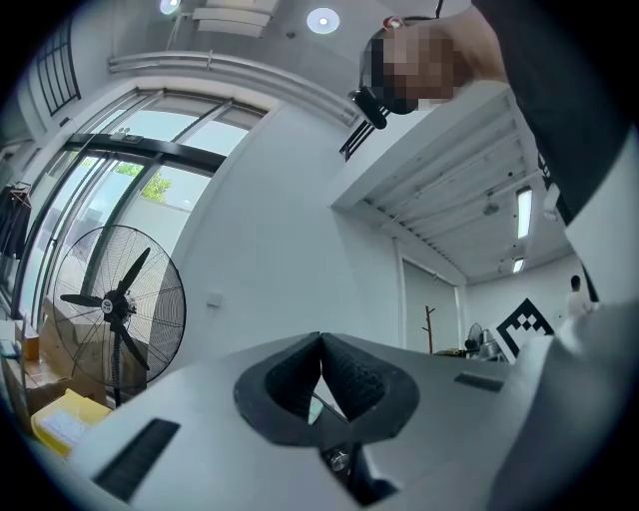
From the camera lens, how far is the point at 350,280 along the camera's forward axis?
1468 millimetres

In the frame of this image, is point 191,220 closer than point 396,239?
Yes

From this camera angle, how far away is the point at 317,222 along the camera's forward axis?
4.876 ft

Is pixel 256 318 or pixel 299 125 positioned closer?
pixel 256 318

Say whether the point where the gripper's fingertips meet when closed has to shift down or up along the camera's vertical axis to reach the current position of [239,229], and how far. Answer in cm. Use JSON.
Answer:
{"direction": "up", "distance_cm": 26.8}

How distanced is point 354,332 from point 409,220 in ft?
5.904

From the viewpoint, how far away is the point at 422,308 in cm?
226.7

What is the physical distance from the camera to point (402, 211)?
6.211ft

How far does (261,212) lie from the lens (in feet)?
4.038

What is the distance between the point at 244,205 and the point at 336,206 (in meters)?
0.952

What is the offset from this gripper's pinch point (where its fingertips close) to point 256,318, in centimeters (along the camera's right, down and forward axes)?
(-44.9, 38.8, 85.7)

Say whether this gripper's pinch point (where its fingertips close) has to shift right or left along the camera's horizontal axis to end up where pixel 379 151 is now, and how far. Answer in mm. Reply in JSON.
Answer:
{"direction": "right", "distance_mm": 490}

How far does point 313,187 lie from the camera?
162.1 cm

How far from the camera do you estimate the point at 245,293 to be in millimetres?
986

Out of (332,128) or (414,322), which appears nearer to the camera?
(414,322)

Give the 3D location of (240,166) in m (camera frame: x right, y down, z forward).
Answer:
(-0.778, -0.892, 1.260)

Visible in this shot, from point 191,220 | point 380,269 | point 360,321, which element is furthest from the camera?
point 380,269

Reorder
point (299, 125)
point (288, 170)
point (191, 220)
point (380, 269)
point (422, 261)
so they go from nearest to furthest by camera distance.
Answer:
1. point (191, 220)
2. point (288, 170)
3. point (380, 269)
4. point (299, 125)
5. point (422, 261)

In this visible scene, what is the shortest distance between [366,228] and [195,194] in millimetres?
2069

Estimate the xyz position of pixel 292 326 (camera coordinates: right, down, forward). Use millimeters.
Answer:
(-203, 537, 1068)

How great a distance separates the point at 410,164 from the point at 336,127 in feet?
7.310

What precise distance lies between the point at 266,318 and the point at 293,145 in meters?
2.046

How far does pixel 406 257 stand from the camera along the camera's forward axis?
2213 mm

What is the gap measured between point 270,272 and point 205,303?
0.509 metres

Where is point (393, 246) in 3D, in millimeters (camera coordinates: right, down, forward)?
(1085, -147, 2045)

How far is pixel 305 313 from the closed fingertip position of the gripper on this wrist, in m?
1.120

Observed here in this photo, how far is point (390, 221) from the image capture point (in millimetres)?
2047
